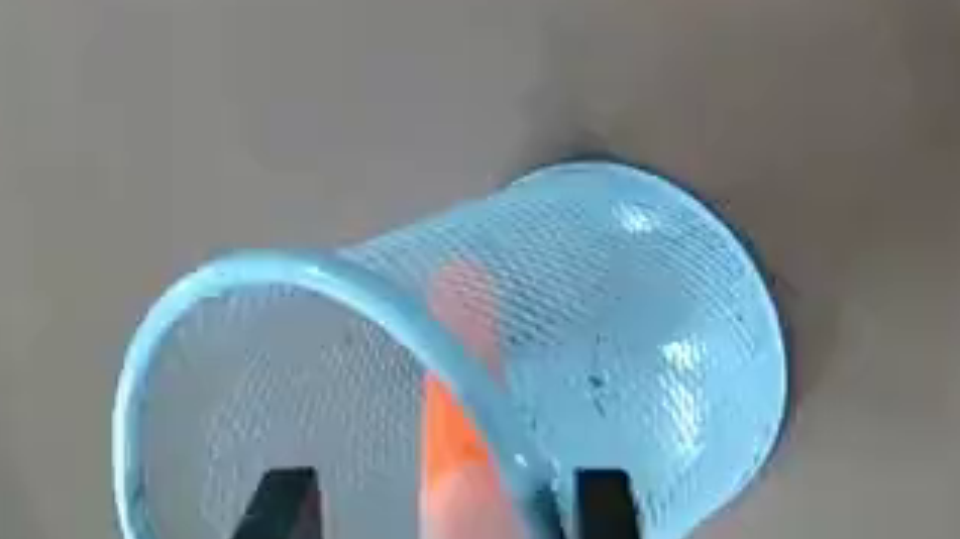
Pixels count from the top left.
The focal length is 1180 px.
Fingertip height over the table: 0.103 m
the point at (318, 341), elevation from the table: 0.064 m
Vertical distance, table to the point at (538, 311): 0.063 m
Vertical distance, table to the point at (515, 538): 0.099 m
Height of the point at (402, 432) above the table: 0.051 m
